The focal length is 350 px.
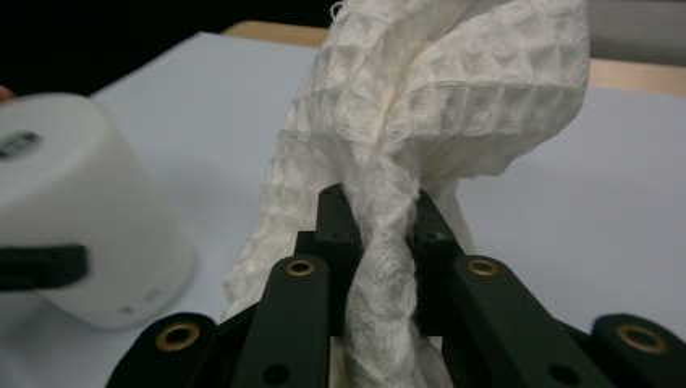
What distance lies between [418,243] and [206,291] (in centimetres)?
20.5

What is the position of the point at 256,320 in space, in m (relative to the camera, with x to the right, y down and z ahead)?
(-0.014, 0.021, 0.057)

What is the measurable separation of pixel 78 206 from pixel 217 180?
155mm

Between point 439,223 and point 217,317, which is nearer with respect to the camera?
point 439,223

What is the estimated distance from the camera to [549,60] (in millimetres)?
85

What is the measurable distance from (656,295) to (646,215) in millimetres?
60

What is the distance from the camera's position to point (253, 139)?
0.355 m

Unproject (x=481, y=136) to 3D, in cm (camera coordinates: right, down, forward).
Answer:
(3.5, -1.4, 8.8)

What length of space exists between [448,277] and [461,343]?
0.013 m

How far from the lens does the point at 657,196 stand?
0.241 metres

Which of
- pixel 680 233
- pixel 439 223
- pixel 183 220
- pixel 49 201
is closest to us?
pixel 439 223

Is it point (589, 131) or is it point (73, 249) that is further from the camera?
point (589, 131)

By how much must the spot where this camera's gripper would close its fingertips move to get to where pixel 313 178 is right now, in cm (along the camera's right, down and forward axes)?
(-1.9, -1.2, 0.7)

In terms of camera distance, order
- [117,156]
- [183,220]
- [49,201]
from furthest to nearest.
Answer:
1. [183,220]
2. [117,156]
3. [49,201]

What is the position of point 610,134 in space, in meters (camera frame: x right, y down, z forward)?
(0.222, -0.049, 0.289)

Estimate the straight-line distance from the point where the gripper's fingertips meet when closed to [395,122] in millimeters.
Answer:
36

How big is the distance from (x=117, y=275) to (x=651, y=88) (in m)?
0.477

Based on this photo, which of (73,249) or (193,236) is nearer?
(73,249)

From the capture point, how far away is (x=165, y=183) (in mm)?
329

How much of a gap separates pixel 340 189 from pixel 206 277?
0.188m

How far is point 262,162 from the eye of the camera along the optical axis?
32.9cm

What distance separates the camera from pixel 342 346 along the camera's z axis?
0.078 metres

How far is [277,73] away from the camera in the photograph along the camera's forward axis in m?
0.446

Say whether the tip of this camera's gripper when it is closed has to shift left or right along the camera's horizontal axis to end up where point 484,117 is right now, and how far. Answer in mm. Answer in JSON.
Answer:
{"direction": "right", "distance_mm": 26}

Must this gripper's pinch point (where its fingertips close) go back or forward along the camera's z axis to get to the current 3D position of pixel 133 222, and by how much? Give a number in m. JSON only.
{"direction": "forward", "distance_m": 0.083}

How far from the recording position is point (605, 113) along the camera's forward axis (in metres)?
0.307

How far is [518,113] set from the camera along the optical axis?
8.7 cm
